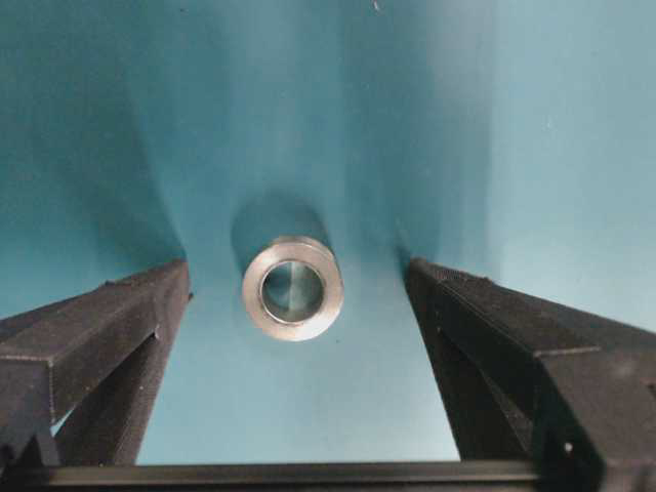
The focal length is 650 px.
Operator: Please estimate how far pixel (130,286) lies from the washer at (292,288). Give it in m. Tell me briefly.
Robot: The segment joining pixel (130,286) and the washer at (292,288) has a length of 0.041 meters.
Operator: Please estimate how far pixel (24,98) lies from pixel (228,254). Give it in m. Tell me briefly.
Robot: The segment joining pixel (24,98) and pixel (228,254) has a length of 0.060 meters.
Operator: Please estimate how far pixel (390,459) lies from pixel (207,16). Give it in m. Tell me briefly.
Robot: The segment joining pixel (390,459) and pixel (207,16) has a length of 0.119 meters.
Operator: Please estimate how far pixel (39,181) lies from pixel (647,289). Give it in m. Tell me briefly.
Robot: The segment joining pixel (39,181) and pixel (647,289) has a length of 0.150 meters.
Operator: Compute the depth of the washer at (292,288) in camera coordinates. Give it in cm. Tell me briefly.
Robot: The estimated depth of the washer at (292,288) from the camera is 16.0 centimeters.
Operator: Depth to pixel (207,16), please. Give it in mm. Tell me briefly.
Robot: From the lens, pixel (207,16) is about 148 millimeters away.
